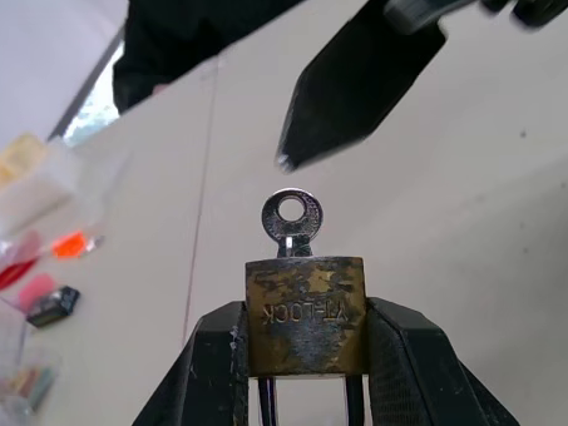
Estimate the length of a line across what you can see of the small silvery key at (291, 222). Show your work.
Physical span ≈ 1.2 cm
Edges: (262, 222), (321, 222)
Span in the image = 321 - 262 = 59 px
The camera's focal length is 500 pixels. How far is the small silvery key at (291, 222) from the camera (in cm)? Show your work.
Distance from the camera = focal length × physical span / span in the image = 500 × 1.2 / 59 = 10.2 cm
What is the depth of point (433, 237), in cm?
26.6
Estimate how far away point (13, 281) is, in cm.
52.9
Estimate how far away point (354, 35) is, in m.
0.14
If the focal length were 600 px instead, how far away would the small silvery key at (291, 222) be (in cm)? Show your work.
Distance from the camera = focal length × physical span / span in the image = 600 × 1.2 / 59 = 12.2 cm
